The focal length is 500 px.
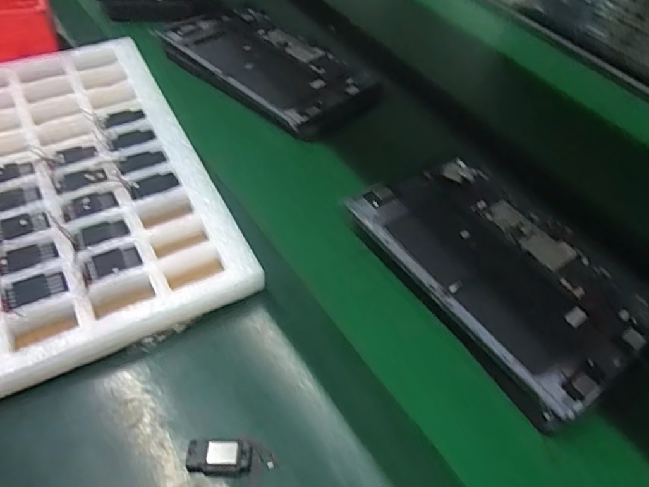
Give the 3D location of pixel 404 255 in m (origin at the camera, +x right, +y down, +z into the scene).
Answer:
(0.067, 0.010, 0.418)

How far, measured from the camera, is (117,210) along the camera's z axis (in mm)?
413

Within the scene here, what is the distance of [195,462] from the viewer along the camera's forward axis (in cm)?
31.2

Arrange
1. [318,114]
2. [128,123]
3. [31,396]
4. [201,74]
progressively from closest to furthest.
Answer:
[31,396], [128,123], [318,114], [201,74]

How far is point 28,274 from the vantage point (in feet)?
1.218

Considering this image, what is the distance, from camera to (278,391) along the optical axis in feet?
1.143

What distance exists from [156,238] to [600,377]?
0.359m

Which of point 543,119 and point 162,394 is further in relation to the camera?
point 543,119

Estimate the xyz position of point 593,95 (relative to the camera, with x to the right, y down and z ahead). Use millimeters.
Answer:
(483, -266, 890)

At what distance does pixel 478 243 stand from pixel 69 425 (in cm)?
35.2

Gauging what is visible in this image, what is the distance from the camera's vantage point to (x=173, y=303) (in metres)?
0.356

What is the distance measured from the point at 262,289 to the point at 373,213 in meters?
0.127

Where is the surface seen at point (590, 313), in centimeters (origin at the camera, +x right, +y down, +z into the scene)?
(22.0, 5.8, 41.0)

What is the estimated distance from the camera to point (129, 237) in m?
0.392

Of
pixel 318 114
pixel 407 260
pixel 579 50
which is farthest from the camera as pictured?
pixel 579 50

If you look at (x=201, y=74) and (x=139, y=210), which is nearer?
(x=139, y=210)

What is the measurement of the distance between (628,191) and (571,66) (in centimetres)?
25.2

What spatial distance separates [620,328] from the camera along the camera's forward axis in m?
0.399

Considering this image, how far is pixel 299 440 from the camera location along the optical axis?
13.00 inches

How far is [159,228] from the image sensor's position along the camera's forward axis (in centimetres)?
40.5

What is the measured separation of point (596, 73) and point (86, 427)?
0.934 meters

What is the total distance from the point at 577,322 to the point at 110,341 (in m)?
0.359
